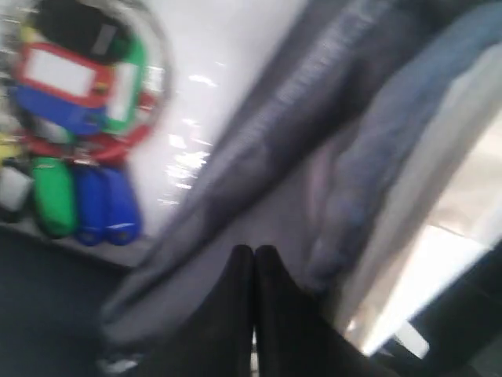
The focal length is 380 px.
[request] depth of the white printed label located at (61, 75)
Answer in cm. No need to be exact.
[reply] I'd say 19 cm.
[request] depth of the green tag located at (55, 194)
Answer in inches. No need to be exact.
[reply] It's about 8 in away.
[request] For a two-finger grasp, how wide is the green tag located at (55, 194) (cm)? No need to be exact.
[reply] It measures about 2 cm.
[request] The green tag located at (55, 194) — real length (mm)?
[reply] It measures roughly 43 mm.
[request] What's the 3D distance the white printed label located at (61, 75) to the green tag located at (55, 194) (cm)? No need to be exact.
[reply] Around 6 cm.
